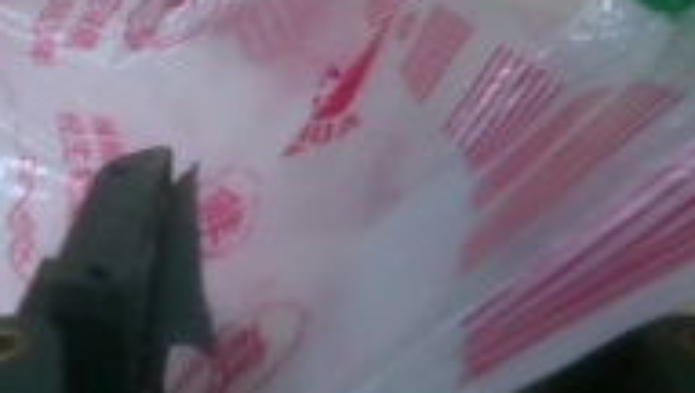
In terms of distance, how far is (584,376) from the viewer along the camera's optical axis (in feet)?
0.25

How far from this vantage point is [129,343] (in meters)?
0.07

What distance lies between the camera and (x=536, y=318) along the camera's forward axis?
7.8 cm

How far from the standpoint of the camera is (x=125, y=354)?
0.07 m

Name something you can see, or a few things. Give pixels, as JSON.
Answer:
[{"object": "film", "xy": [482, 172]}]

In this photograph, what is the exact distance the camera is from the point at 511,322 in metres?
0.08

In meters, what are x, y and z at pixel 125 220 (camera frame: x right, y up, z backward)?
(-0.022, -0.002, -0.077)

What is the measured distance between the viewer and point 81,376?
0.224 ft

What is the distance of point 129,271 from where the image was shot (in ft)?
0.23

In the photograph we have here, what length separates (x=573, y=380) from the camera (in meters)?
0.08

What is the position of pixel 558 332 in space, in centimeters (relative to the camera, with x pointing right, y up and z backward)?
(1.9, -1.3, -7.8)
